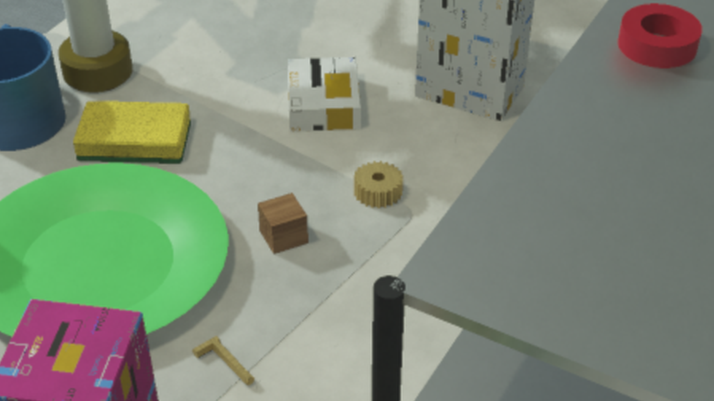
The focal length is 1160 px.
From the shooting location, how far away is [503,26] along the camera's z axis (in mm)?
1070

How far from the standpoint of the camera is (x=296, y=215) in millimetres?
986

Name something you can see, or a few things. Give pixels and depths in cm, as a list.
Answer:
- gear (377, 185): 103.7 cm
- box (476, 16): 107.7 cm
- hex key (225, 357): 90.1 cm

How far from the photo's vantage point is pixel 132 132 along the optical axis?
1.08m

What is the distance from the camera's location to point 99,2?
112.5cm

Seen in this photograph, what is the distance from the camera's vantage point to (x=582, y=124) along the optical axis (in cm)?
85.1

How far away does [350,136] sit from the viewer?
1.12 meters

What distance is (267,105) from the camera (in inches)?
45.54
